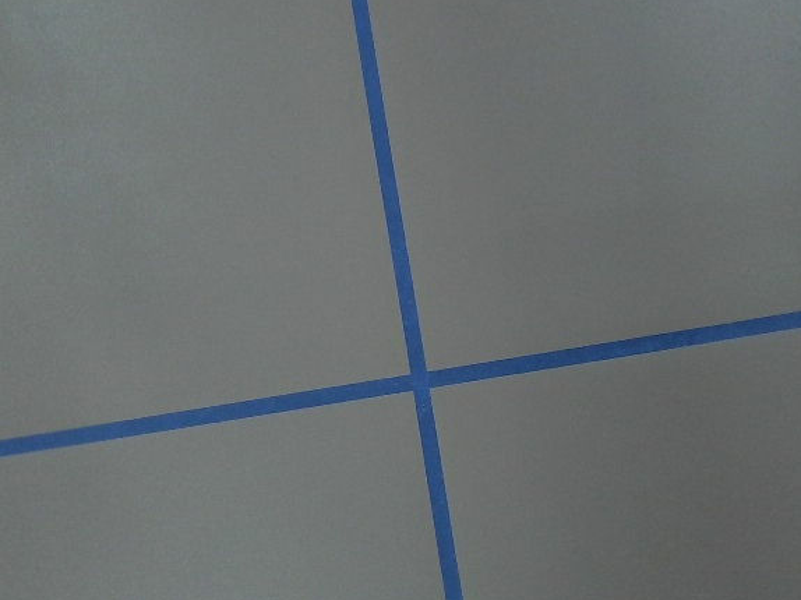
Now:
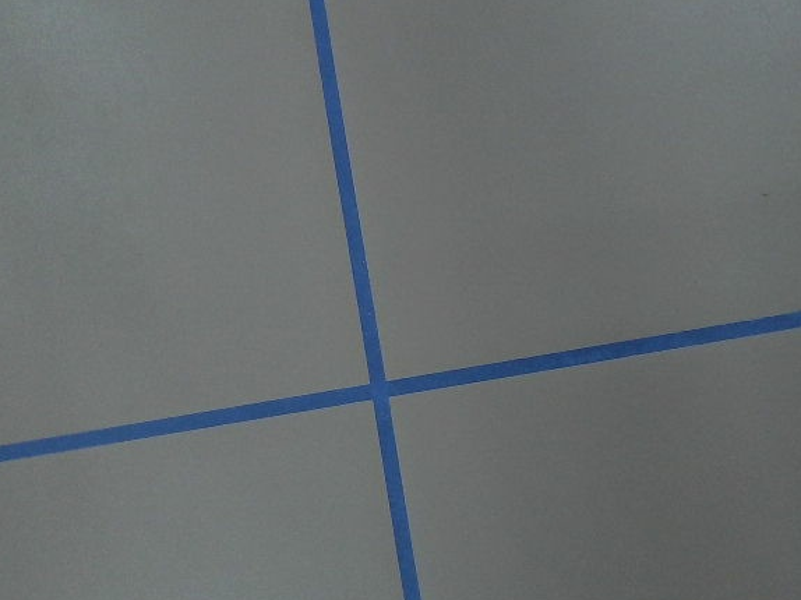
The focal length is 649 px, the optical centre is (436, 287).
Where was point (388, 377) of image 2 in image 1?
[429, 368]
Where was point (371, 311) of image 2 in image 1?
[413, 300]
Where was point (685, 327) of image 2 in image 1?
[738, 317]
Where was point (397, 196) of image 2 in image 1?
[439, 182]
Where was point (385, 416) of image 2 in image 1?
[426, 407]
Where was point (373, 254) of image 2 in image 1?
[415, 241]
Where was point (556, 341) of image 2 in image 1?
[604, 331]
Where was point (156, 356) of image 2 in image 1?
[191, 345]
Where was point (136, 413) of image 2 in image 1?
[169, 404]
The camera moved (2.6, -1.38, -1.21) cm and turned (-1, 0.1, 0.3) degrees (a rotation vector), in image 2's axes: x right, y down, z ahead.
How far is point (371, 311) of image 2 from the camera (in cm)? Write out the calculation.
Match in image 1: (413, 300)
Lens distortion: small
With the camera's turn undone = (413, 300) rotated by (1, -0.1, -0.3) degrees = (412, 289)
Shift in x = 412 - 371 = 41 px
Pixels from centre = 412 - 436 = -24 px
Depth = (focal length · move right - pixels from centre · move ahead) / shift = (649 · 2.6 - (-24) · (-1.21)) / 41 = (1687.4 - 29.04) / 41 = 1658.36 / 41 = 40.4 cm
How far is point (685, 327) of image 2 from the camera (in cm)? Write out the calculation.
Match in image 1: (738, 317)
Lens distortion: small
With the camera's turn undone = (738, 317) rotated by (1, -0.1, -0.3) degrees = (737, 304)
Shift in x = 737 - 685 = 52 px
Pixels from centre = 737 - 436 = 301 px
Depth = (focal length · move right - pixels from centre · move ahead) / shift = (649 · 2.6 - 301 · (-1.21)) / 52 = (1687.4 - (-364.21)) / 52 = 2051.61 / 52 = 39.5 cm
